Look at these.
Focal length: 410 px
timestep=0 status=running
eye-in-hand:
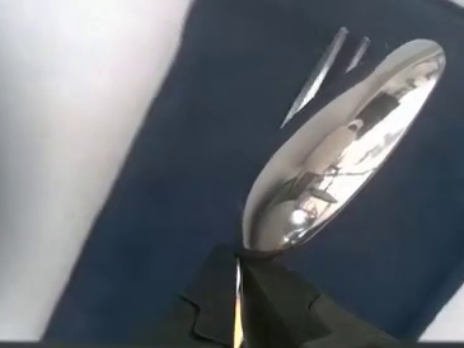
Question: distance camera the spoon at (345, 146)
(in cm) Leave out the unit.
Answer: 10.2

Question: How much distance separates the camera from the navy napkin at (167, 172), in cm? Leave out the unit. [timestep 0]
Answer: 14.4

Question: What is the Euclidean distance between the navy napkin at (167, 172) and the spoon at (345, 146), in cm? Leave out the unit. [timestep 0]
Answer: 6.5

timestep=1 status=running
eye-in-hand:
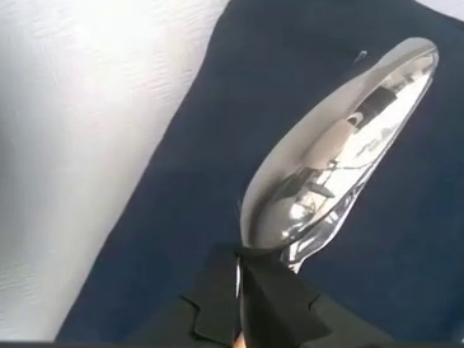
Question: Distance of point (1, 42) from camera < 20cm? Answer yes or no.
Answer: yes

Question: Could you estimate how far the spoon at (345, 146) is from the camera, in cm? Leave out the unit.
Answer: 10.3

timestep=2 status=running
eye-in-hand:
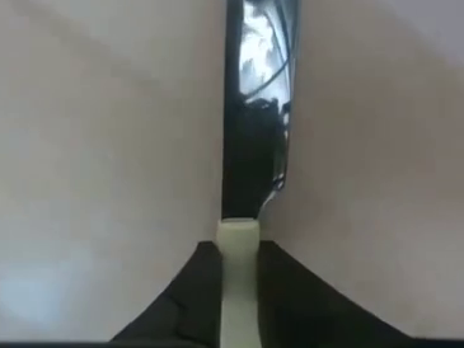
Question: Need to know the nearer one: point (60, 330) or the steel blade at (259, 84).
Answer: steel blade at (259, 84)

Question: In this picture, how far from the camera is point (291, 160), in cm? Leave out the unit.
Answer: 10.7

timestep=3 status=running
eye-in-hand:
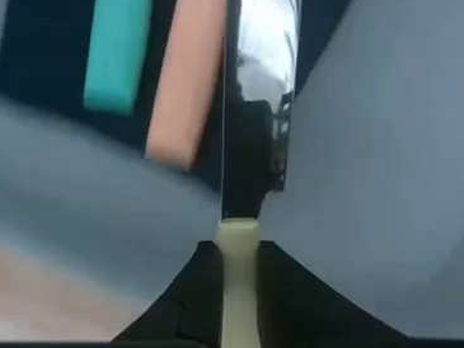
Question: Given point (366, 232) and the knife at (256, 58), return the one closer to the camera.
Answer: knife at (256, 58)

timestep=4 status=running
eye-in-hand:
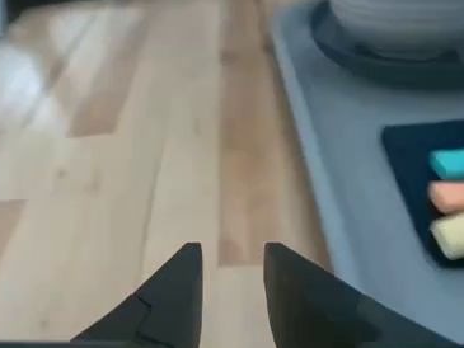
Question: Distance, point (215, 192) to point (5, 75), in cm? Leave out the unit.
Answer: 34.3

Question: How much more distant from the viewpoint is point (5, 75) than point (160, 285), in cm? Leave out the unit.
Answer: 38.9

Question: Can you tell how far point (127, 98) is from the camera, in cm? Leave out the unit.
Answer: 38.8

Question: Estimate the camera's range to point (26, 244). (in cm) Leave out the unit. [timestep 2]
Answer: 12.3

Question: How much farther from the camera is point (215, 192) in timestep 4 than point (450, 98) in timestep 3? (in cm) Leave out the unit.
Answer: 12.7

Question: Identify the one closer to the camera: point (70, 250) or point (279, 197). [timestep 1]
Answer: point (279, 197)

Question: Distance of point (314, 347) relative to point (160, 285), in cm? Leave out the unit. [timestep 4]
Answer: 3.0

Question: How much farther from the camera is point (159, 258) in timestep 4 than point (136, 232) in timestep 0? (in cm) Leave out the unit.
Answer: 9.1

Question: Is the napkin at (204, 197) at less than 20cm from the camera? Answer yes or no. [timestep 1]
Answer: yes

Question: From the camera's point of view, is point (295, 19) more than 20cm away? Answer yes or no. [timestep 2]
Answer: no

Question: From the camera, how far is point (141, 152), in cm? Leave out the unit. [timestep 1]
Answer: 14.1

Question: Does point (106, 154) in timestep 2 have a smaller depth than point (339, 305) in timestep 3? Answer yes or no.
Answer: no

